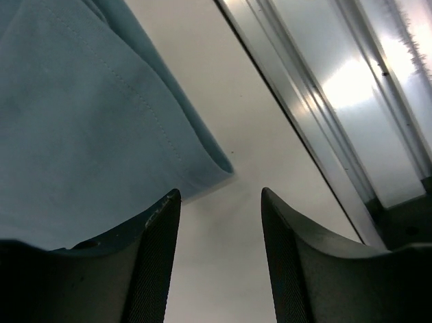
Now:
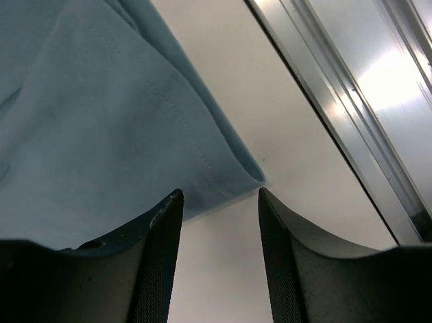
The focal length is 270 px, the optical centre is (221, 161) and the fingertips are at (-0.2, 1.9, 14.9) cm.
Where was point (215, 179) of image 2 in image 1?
[186, 171]
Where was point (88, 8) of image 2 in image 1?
out of view
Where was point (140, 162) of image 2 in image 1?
[110, 155]
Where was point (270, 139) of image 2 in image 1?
[238, 132]
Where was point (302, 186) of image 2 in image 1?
[269, 177]
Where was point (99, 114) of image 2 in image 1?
[66, 107]
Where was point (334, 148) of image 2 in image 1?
[299, 142]
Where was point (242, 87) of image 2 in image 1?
[211, 82]
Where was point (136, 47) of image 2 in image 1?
[105, 39]
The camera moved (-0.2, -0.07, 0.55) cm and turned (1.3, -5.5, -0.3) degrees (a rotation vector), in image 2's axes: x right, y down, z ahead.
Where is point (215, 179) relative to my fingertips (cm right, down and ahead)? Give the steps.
In image 1: (186, 171)
Lens distortion: small
With the camera's turn undone = (186, 171) rotated by (-1.3, 5.5, 0.3) degrees = (212, 177)
Parallax in x = 212 - 215 = -3 px, too small to triangulate
Estimated depth: about 16.2 cm
Right of the camera = (x - centre x) * depth / focal length = (215 - 221) * 16.2 / 270 = -0.4 cm
Down from the camera = (y - centre y) * depth / focal length = (179 - 161) * 16.2 / 270 = 1.1 cm
From the fingertips = (right, down, depth) - fingertips = (-0.4, 1.1, 16.2) - (-0.2, 1.9, 14.9) = (-0.2, -0.8, 1.3) cm
Between the fingers? maybe
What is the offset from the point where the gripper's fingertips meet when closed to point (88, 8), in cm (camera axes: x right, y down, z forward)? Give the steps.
In image 1: out of view, so can't triangulate
Estimated depth: about 14.0 cm
Right of the camera: about -7.0 cm
Down from the camera: about -8.1 cm
From the fingertips = (right, down, depth) - fingertips = (-7.0, -8.1, 14.0) - (-0.2, 1.9, 14.9) = (-6.8, -10.0, -0.9) cm
Between the fingers? no
